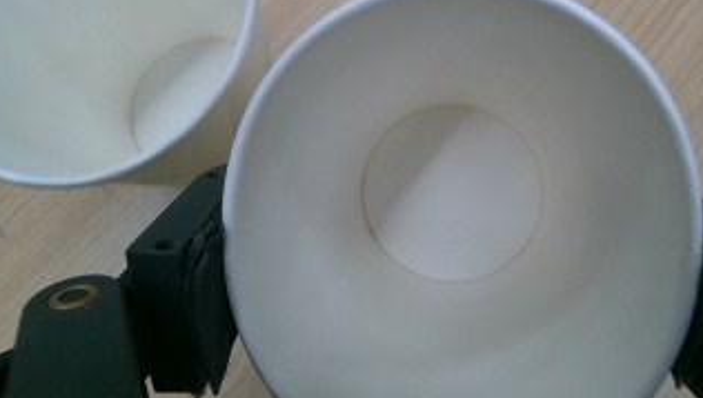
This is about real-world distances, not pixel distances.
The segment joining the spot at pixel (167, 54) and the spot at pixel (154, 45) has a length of 0.008 m.
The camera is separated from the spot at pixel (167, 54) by 0.177 m.
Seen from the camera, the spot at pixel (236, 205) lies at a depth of 0.078 m.
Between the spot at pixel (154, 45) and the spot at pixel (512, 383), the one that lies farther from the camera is the spot at pixel (154, 45).
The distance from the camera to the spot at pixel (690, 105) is 0.164 m.
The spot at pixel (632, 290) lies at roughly 0.080 m from the camera.
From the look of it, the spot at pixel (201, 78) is 0.175 m from the camera.
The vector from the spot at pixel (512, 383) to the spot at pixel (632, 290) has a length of 0.027 m.
